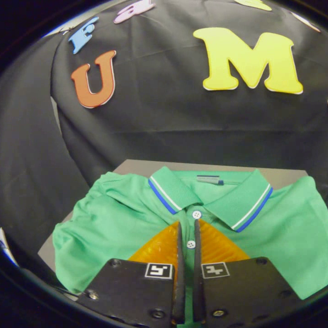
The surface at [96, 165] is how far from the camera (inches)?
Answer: 32.3 inches from the camera.
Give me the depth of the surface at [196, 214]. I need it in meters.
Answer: Estimated at 0.154 meters.
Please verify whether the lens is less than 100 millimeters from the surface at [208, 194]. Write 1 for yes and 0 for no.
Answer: 0
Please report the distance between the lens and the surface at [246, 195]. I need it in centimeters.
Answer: It's about 15.1 centimeters away.
